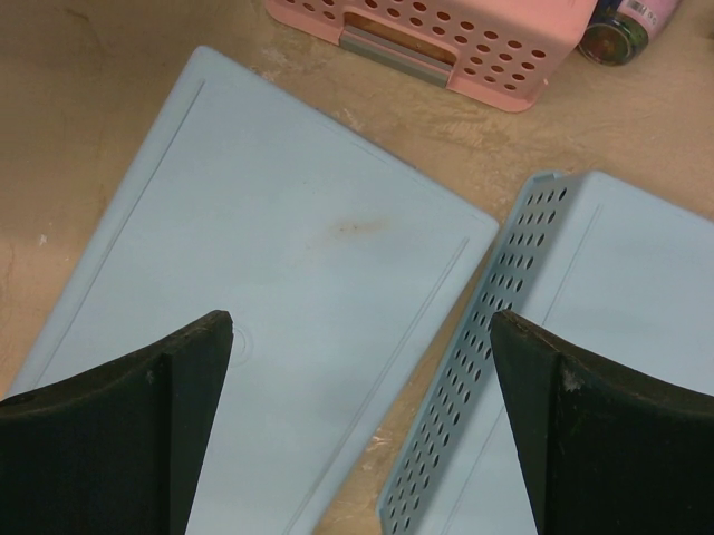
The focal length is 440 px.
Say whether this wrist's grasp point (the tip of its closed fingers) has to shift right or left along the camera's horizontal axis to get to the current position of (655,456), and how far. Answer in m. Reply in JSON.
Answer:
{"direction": "right", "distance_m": 0.045}

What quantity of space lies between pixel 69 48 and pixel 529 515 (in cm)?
43.1

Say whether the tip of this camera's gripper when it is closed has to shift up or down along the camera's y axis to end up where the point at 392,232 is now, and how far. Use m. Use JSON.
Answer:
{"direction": "up", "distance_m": 0.038}

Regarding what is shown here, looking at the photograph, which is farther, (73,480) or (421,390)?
(421,390)

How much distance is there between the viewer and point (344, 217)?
0.767 ft

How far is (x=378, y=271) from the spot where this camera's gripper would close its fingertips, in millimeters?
88

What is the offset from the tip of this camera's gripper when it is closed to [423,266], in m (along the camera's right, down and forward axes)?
(0.033, -0.019, 0.086)

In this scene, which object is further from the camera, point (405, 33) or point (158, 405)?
point (405, 33)

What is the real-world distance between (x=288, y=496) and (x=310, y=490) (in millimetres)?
13

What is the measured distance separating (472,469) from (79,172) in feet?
1.09

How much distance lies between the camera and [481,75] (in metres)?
0.29

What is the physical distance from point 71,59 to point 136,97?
2.10 inches

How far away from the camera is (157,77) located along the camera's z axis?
1.021 ft

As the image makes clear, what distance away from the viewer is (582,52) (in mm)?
309

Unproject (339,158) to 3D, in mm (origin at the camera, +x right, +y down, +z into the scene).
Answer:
(-13, -61, 232)

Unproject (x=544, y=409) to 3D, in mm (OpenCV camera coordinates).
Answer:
(44, 33, 106)

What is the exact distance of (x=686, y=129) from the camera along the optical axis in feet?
1.02

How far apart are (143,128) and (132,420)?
28.7cm

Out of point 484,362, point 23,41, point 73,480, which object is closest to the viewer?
point 73,480

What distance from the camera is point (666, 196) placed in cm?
31.6

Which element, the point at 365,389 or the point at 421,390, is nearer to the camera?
the point at 365,389

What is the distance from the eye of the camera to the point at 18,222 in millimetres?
319

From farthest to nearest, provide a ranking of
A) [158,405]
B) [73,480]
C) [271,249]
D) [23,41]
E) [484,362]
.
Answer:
[23,41] > [484,362] > [271,249] > [158,405] > [73,480]

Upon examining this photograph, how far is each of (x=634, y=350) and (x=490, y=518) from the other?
124 millimetres

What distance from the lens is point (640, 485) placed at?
0.228 ft

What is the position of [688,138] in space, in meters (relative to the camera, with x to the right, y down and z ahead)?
(0.235, -0.098, 0.313)

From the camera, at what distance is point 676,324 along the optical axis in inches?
9.38
